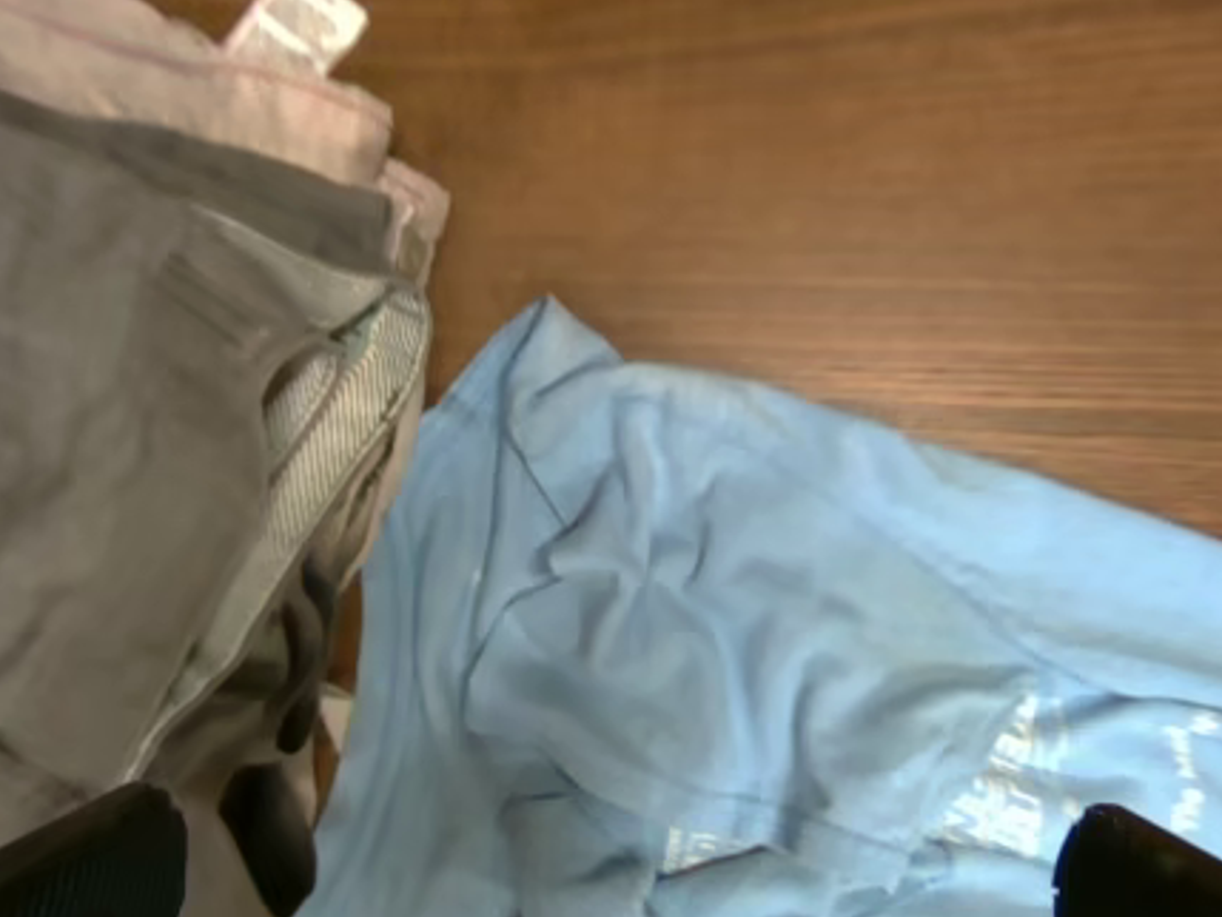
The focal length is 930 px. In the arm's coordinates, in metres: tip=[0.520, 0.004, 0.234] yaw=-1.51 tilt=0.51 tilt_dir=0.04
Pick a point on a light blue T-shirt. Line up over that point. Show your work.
Light blue T-shirt: at (779, 659)
Going straight down, the gripper lands at: (614, 637)
Offset right in the image ≈ 0.060 m
Offset up in the image ≈ -0.008 m
Image right, in the arm's axes = (cos(yaw), sin(yaw)) = (cos(-1.51), sin(-1.51)) = (0.061, -0.998)
Image up, in the arm's axes = (-sin(yaw), cos(yaw)) = (0.998, 0.061)
Move = offset right × image right + offset up × image up = 0.060 × (0.061, -0.998) + (-0.008) × (0.998, 0.061) = (-0.004, -0.060) m
New position = tip + move = (0.520, 0.004) + (-0.004, -0.060) = (0.516, -0.056) m
Distance to move = √((-0.004)² + (-0.060)²) = 0.060 m
Lined up before moving (within 0.02 m)? 0.060 ≥ 0.02, so no
